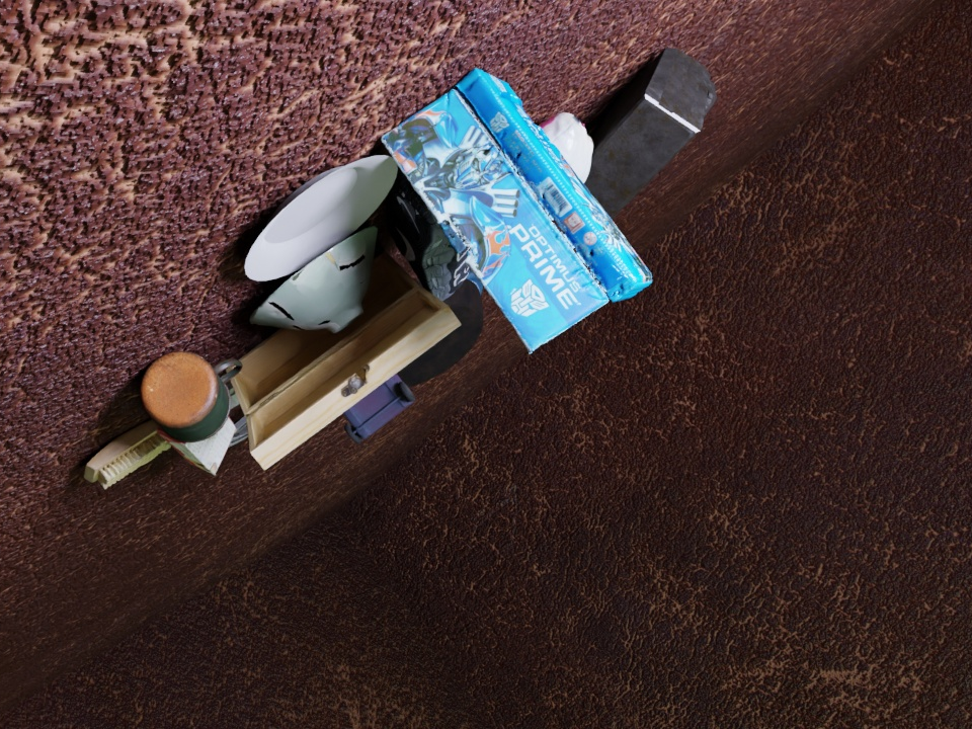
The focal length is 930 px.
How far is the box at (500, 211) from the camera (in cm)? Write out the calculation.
Edge pixels: (435, 101), (592, 313)
True size parallel to the image plane ≈ 23.5 cm
Size in the image = √((592 - 435)² + (313 - 101)²) = 264 px
Distance from the camera = focal length × true size / size in the image = 930 × 23.5 / 264 = 82.8 cm
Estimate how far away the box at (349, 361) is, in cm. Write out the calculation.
Edge pixels: (249, 454), (449, 307)
True size parallel to the image plane ≈ 27.8 cm
Size in the image = √((449 - 249)² + (454 - 307)²) = 248 px
Distance from the camera = focal length × true size / size in the image = 930 × 27.8 / 248 = 104.2 cm
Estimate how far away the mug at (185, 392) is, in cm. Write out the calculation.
Edge pixels: (185, 352), (185, 443)
True size parallel to the image plane ≈ 9.6 cm
Size in the image = 443 - 352 = 91 px
Distance from the camera = focal length × true size / size in the image = 930 × 9.6 / 91 = 98.1 cm
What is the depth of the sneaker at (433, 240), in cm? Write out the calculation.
Edge pixels: (397, 177), (481, 294)
True size parallel to the image plane ≈ 15.9 cm
Size in the image = √((481 - 397)² + (294 - 177)²) = 144 px
Distance from the camera = focal length × true size / size in the image = 930 × 15.9 / 144 = 102.7 cm
